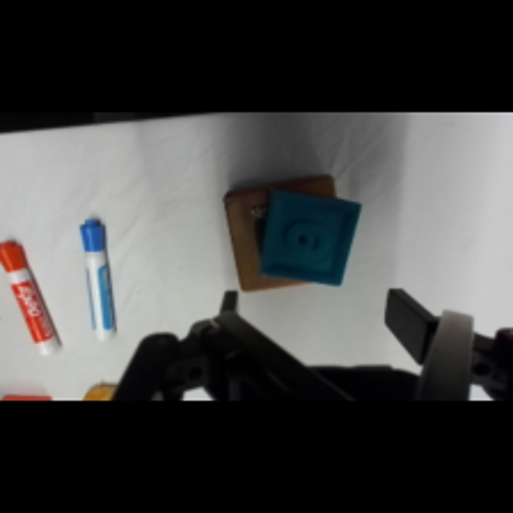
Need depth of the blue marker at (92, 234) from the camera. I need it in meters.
Roughly 0.256 m.

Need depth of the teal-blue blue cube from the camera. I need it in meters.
Roughly 0.207 m.

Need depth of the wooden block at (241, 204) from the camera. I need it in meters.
Roughly 0.219 m.

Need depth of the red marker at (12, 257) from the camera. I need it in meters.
Roughly 0.267 m.

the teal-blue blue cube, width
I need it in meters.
About 0.064 m.

